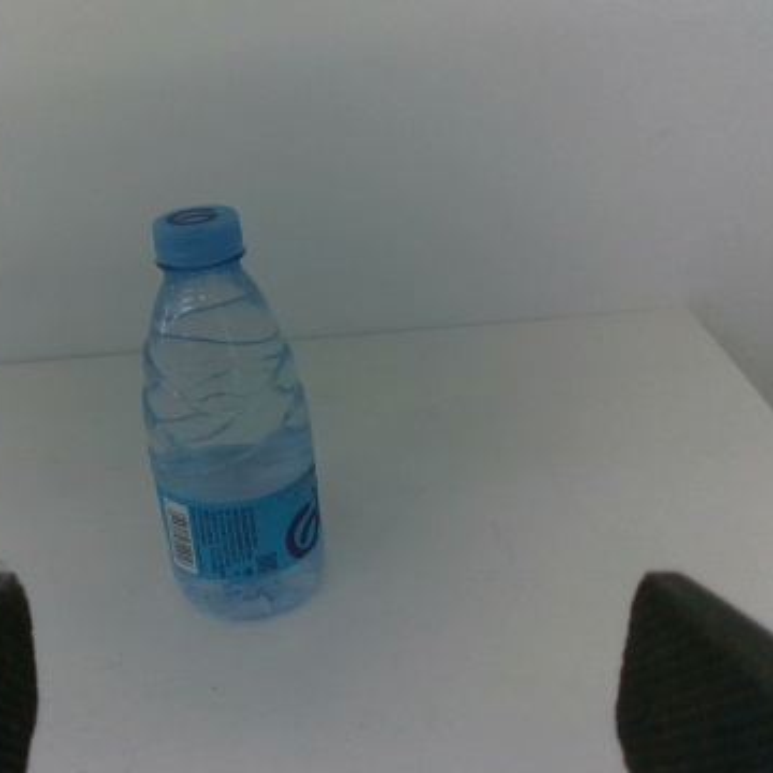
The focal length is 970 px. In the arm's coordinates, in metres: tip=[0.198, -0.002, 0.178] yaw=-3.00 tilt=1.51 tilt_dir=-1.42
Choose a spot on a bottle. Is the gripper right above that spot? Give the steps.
Bottle: pixel (230, 449)
Spot straight below the gripper: below the picture
Error right in the picture ≈ -0.033 m
Error up in the picture ≈ 0.222 m
Picture right, in the arm's axes = (cos(yaw), sin(yaw)) = (cos(-3.00), sin(-3.00)) = (-0.990, -0.141)
Picture up, in the arm's axes = (-sin(yaw), cos(yaw)) = (0.141, -0.990)
Move = error right * picture right + error up * picture up = -0.033 * (-0.990, -0.141) + 0.222 * (0.141, -0.990) = (0.064, -0.215) m
Goal = tip + move = (0.198, -0.002) + (0.064, -0.215) = (0.262, -0.217) m
Distance to move = sqrt(0.064^2 + (-0.215)^2) = 0.224 m
Lined up (within 0.02 m)? 0.224 >= 0.02, so no
